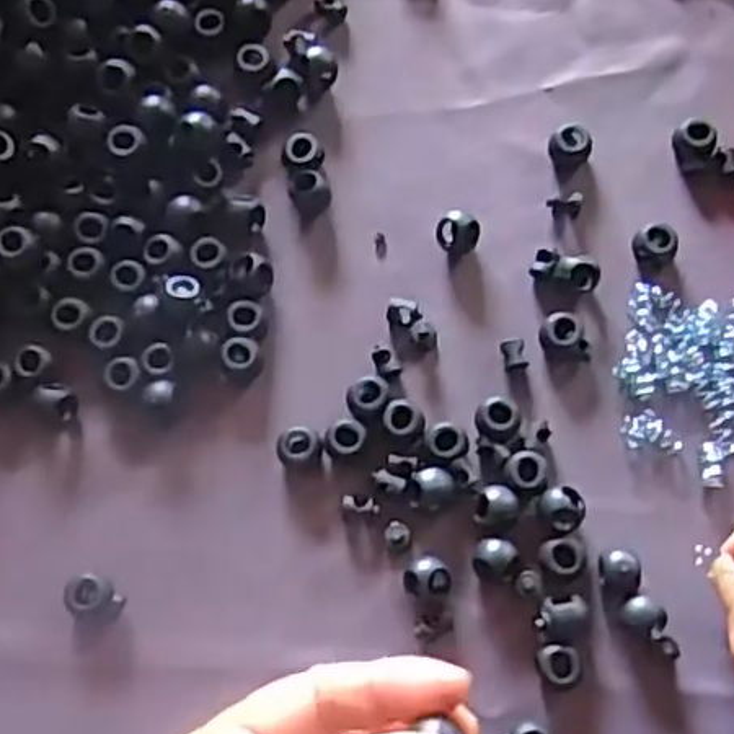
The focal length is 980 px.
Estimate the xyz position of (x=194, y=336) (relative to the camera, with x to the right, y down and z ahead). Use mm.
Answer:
(-60, -10, 341)

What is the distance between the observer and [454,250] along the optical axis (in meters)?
0.355

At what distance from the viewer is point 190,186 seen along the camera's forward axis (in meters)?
0.355

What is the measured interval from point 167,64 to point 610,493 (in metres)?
0.223

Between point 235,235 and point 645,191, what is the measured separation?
150mm

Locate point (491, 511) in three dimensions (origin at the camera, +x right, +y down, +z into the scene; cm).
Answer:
(4.1, 4.7, 32.1)

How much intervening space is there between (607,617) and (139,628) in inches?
6.09

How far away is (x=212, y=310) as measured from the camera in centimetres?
34.5

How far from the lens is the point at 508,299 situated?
35.2cm

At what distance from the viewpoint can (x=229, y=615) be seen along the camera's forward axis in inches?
12.75

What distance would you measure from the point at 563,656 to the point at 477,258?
0.141 metres

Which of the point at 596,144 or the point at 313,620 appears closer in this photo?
the point at 313,620

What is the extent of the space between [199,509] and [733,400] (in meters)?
0.186

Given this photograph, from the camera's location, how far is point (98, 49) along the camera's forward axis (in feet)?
1.180

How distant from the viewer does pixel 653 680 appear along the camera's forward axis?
12.49 inches

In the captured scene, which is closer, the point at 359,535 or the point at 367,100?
the point at 359,535

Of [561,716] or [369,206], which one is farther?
[369,206]

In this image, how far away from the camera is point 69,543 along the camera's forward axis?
0.333m

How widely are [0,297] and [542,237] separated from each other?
0.193 meters

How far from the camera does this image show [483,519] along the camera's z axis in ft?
1.061

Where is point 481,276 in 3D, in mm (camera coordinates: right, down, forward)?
(41, -33, 355)
